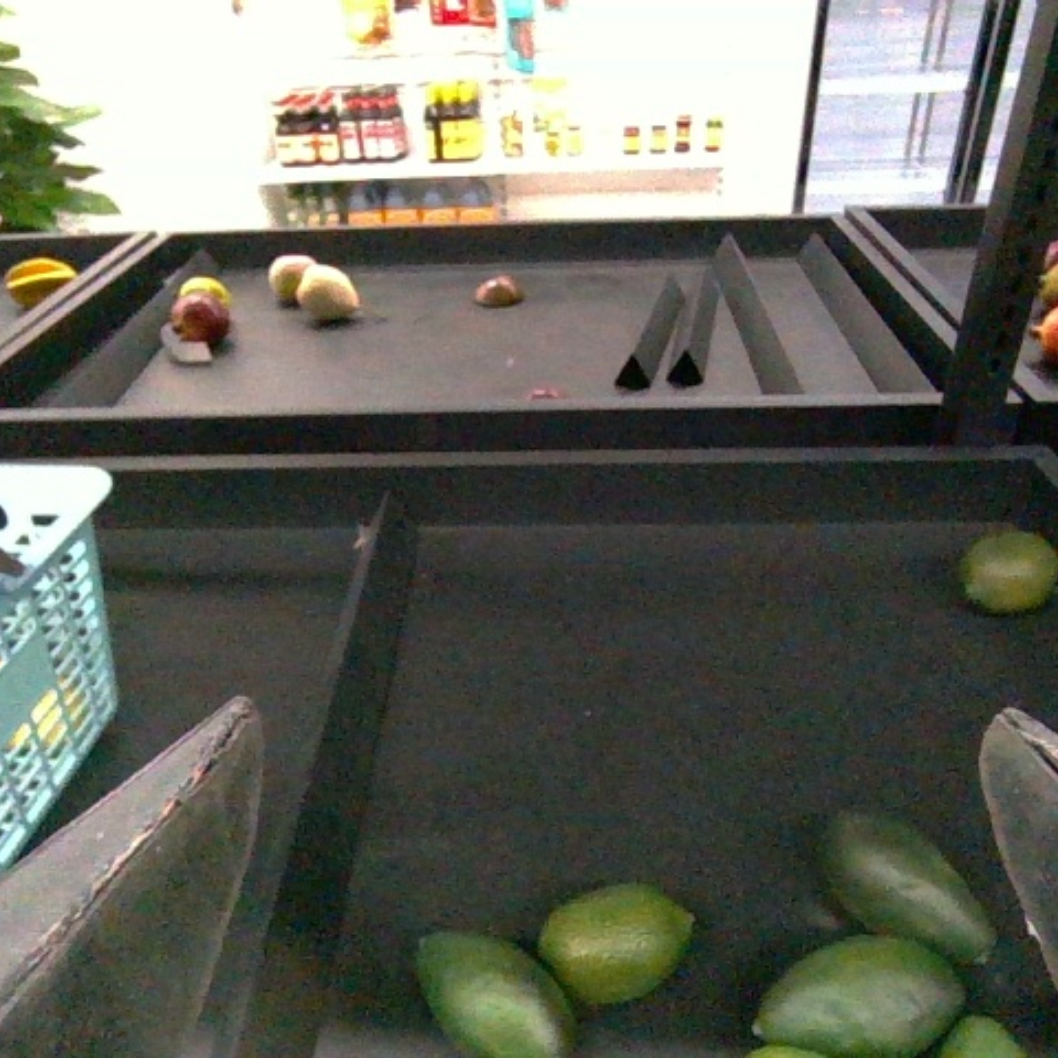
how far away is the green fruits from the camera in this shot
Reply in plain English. The green fruits sit about 0.45 meters away.
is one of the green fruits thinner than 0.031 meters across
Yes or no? no
